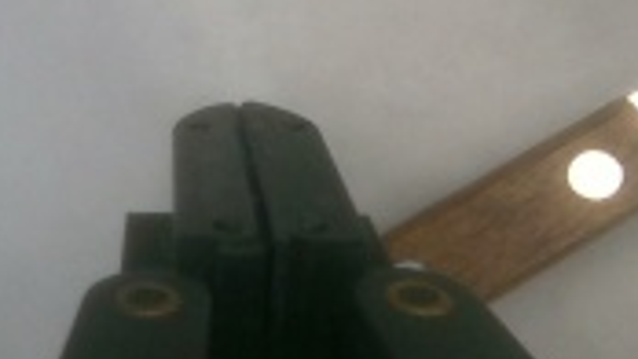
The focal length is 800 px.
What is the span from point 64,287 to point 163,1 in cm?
4.9

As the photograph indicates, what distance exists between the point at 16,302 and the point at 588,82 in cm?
9.1

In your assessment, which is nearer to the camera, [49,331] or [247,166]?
[247,166]

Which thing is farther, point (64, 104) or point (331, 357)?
point (64, 104)

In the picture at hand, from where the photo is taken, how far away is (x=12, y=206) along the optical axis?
0.398ft

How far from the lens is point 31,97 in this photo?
0.124 metres

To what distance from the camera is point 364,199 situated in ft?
0.397

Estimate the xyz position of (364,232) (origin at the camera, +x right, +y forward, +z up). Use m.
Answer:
(0.004, 0.080, -0.005)

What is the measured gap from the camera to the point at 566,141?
117 mm

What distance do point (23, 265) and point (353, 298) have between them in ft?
0.221

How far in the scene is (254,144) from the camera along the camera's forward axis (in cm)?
9.1

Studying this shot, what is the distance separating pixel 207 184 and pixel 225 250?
0.44 inches

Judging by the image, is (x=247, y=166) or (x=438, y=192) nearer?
(x=247, y=166)

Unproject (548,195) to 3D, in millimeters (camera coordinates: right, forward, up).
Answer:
(29, 111, -2)

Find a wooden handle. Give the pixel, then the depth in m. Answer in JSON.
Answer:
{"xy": [526, 214], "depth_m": 0.110}

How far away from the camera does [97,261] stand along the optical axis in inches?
4.68

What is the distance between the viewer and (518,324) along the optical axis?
4.61 inches

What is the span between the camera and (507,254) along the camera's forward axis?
109 millimetres
